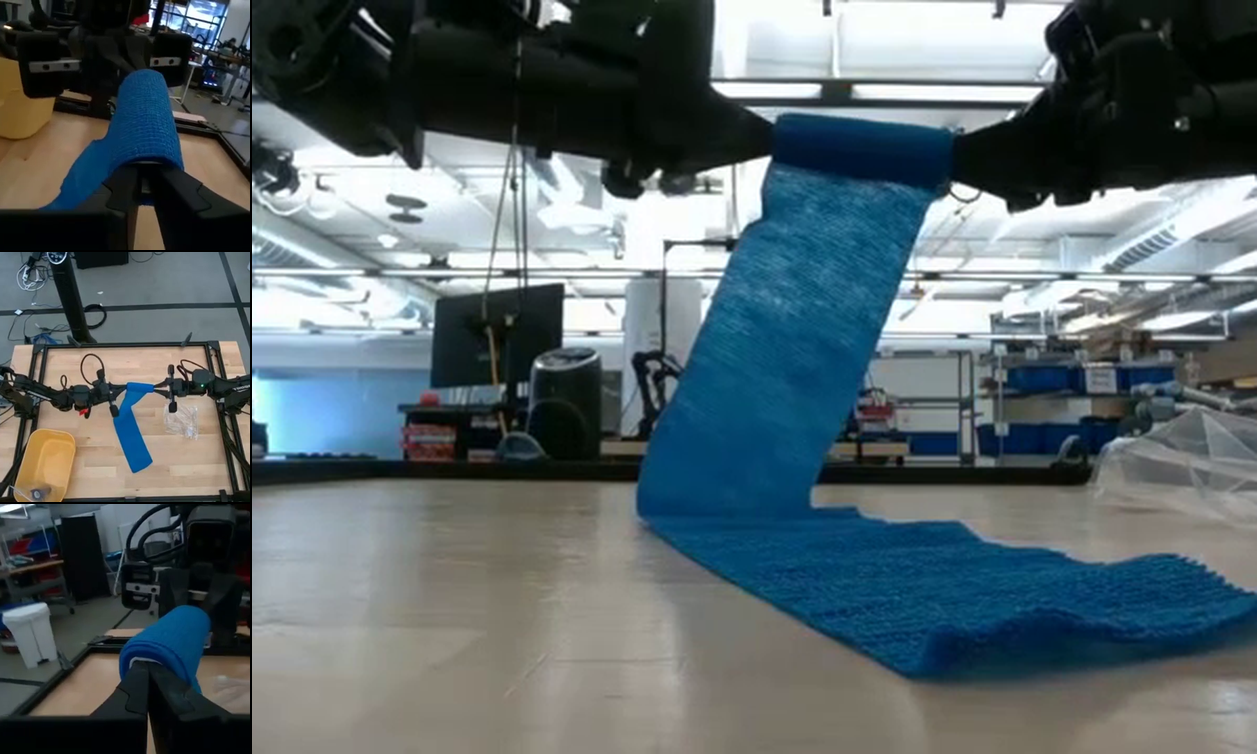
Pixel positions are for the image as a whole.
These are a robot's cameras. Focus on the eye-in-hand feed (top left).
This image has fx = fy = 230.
Give me the depth of the roll @ column 144, row 110. Answer in metres.

The distance from the camera to the roll @ column 144, row 110 is 0.113 m.

left/right distance from the fingertips to the roll @ column 144, row 110
Answer in metres.

Measured sideways from the fingers, the position of the roll @ column 144, row 110 is 0.001 m right.

